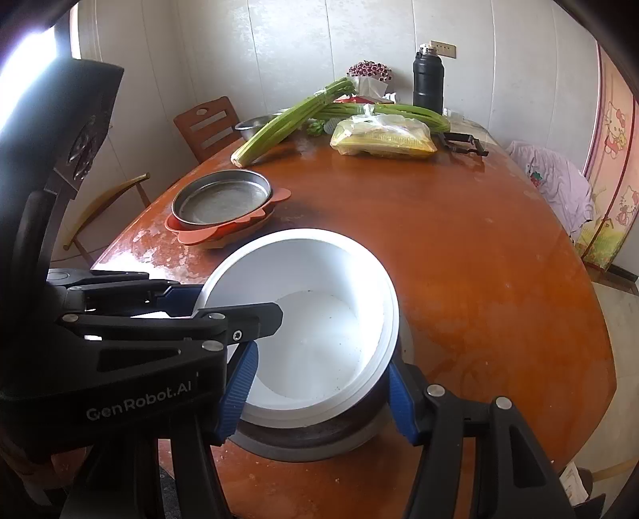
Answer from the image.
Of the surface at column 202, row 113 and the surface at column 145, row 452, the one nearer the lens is the surface at column 145, row 452.
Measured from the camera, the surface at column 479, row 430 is 0.06 m away.
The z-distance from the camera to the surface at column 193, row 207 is 0.31 m.
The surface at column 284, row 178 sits 0.41 m from the camera.
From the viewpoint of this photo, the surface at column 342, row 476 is 0.13 m away.
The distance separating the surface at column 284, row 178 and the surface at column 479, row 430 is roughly 0.44 m.
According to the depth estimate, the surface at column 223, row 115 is 1.09 m from the camera.
